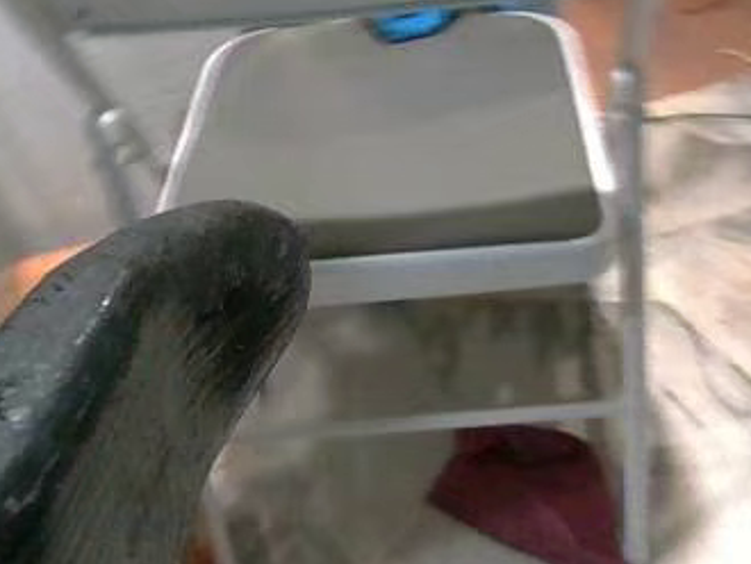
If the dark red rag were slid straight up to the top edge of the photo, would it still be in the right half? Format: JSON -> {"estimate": "yes"}
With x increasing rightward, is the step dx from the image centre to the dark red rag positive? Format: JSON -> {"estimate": "yes"}
